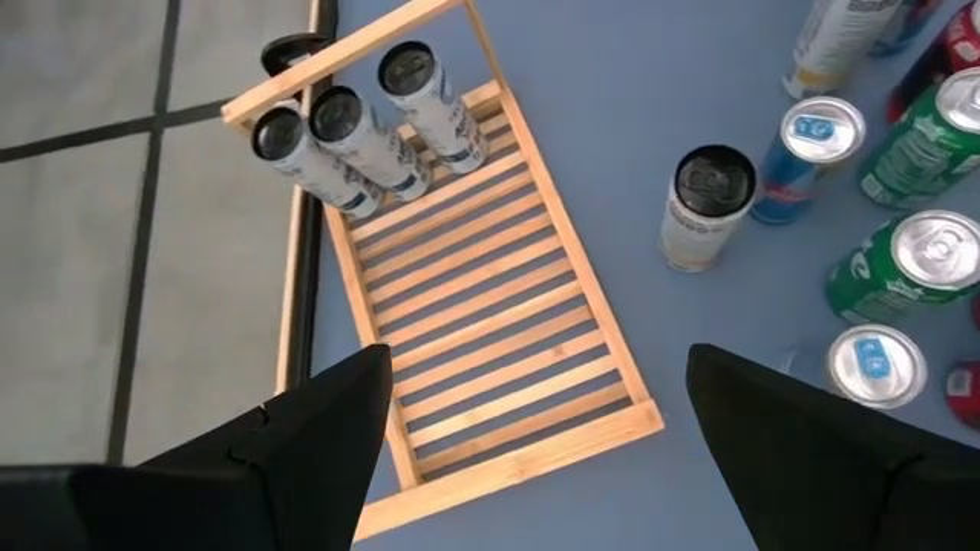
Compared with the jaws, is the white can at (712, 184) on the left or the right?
right

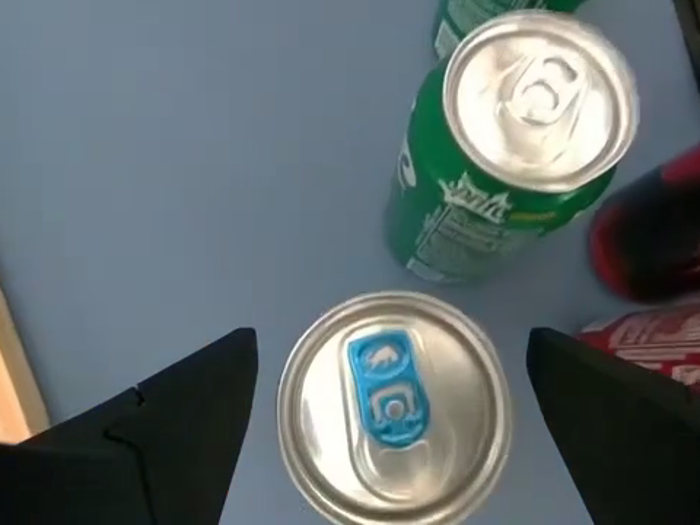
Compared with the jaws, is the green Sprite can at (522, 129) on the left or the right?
right

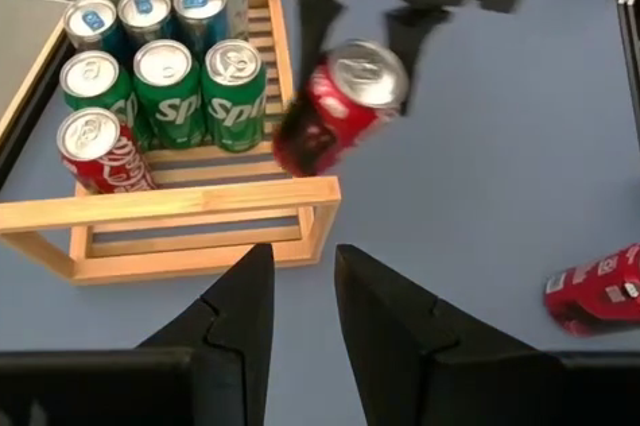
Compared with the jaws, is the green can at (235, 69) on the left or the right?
left

